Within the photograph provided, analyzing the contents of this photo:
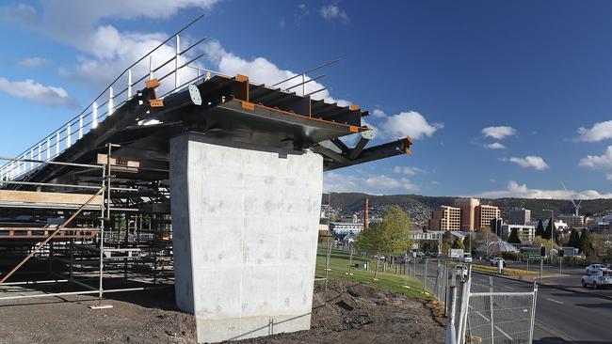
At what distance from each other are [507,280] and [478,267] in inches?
829

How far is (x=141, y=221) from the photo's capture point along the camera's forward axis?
25969 mm

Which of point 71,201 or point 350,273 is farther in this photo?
point 350,273

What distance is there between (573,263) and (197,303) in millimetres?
80510

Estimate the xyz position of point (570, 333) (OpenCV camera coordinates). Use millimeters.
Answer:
(9659, 5905, 17172)

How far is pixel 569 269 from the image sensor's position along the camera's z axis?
69.0 m

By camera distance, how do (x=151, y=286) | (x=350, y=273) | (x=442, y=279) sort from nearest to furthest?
(x=151, y=286) < (x=442, y=279) < (x=350, y=273)

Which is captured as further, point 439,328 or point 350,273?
point 350,273

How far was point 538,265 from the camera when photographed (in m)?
75.2

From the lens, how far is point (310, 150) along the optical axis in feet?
51.4

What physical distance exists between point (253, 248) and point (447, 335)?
8.00m

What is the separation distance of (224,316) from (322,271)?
17.4 m

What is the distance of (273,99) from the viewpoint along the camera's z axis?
13250mm

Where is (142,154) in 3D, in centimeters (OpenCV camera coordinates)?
(-558, -59, 1603)

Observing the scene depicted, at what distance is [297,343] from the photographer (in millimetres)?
12656

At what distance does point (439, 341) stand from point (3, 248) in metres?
25.7

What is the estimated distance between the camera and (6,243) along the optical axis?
22078mm

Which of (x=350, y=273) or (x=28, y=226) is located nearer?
(x=28, y=226)

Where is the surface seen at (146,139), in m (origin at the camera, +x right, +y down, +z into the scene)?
(-4.95, -1.01, 14.56)

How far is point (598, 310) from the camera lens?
24266mm

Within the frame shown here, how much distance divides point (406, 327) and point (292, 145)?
6.74 m

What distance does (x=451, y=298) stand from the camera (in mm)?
6977

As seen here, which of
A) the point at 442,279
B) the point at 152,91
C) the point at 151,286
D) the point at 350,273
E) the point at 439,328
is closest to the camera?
the point at 152,91
